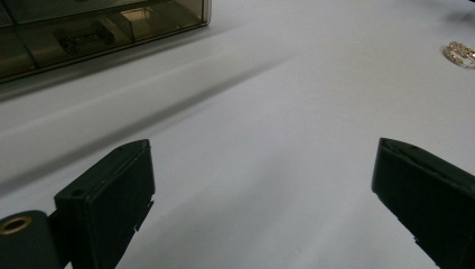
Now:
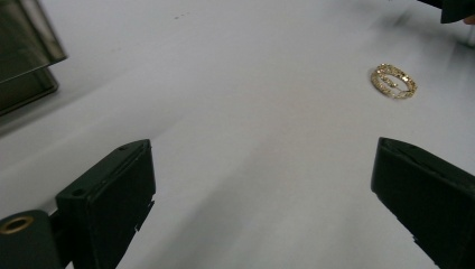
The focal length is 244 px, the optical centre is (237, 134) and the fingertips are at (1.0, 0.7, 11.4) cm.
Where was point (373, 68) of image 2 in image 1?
[445, 45]
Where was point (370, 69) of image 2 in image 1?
[442, 46]
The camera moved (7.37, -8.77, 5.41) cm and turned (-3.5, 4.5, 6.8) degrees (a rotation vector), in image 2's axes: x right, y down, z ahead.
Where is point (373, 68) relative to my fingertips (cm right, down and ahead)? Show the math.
Match in image 1: (445, 45)
Lens distortion: small
Without the rotation = (445, 45) rotated by (3.5, -4.5, -6.8) degrees = (407, 11)
Shift in y = 11 − 68 = -57 px
Pixels from centre = 11 − 134 = -123 px
Depth = (focal length × move down − pixels from centre × move ahead) / shift = (244 × (-8.77) − (-123) × 5.41) / (-57) = (-2139.88 − (-665.43)) / (-57) = -1474.45 / (-57) = 25.9 cm
Right of the camera = (x − centre x) × depth / focal length = (373 − 237) × 25.9 / 244 = 14.4 cm
Down from the camera = (y − centre y) × depth / focal length = (68 − 134) × 25.9 / 244 = -7.0 cm
From the fingertips = (right, down, depth) − fingertips = (14.4, -7.0, 25.9) − (1.0, 0.7, 11.4) = (13.4, -7.7, 14.5) cm
Between the fingers? no
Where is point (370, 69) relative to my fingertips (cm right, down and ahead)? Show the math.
Match in image 1: (442, 46)
Lens distortion: small
Without the rotation = (442, 46) rotated by (3.5, -4.5, -6.8) degrees = (404, 12)
Shift in y = 12 − 69 = -57 px
Pixels from centre = 12 − 134 = -122 px
Depth = (focal length × move down − pixels from centre × move ahead) / shift = (244 × (-8.77) − (-122) × 5.41) / (-57) = (-2139.88 − (-660.02)) / (-57) = -1479.86 / (-57) = 26.0 cm
Right of the camera = (x − centre x) × depth / focal length = (370 − 237) × 26.0 / 244 = 14.2 cm
Down from the camera = (y − centre y) × depth / focal length = (69 − 134) × 26.0 / 244 = -6.9 cm
From the fingertips = (right, down, depth) − fingertips = (14.2, -6.9, 26.0) − (1.0, 0.7, 11.4) = (13.2, -7.6, 14.6) cm
Between the fingers? no
